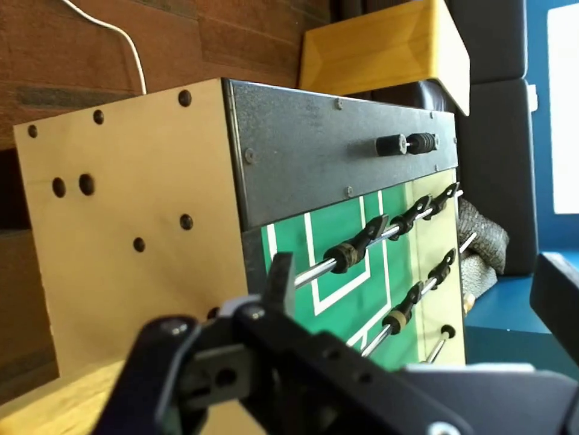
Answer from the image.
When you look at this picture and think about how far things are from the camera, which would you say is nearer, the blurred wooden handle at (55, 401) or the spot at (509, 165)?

The nearer one is the blurred wooden handle at (55, 401).

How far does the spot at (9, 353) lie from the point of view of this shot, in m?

It's 1.086 m away.

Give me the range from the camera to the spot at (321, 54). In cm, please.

Close to 214.9 cm.

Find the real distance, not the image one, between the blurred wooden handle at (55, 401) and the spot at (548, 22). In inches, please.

The distance is about 154.3 in.

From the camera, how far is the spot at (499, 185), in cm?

Approximately 276.4 cm.

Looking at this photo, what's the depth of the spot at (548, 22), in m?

Somewhere near 3.183 m.

